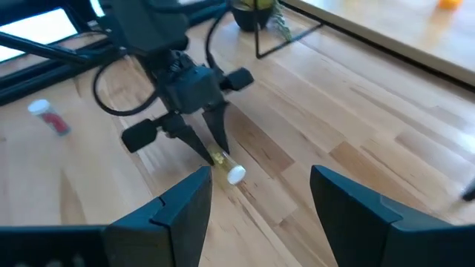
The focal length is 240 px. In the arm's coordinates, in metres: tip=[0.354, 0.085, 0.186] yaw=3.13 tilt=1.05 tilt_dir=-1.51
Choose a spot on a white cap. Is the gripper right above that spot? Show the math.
White cap: at (236, 173)
Going straight down, the gripper lands at: (274, 265)
Gap right in the image ≈ -0.042 m
Gap up in the image ≈ 0.107 m
Image right, in the arm's axes = (cos(yaw), sin(yaw)) = (cos(3.13), sin(3.13)) = (-1.000, 0.012)
Image up, in the arm's axes = (-sin(yaw), cos(yaw)) = (-0.012, -1.000)
Move = gap right · image right + gap up · image up = -0.042 · (-1.000, 0.012) + 0.107 · (-0.012, -1.000) = (0.041, -0.108) m
Target = tip + move = (0.354, 0.085) + (0.041, -0.108) = (0.395, -0.023) m
Distance to move = √(0.041² + (-0.108)²) = 0.116 m
Lined up (within 0.02 m)? 0.116 ≥ 0.02, so no
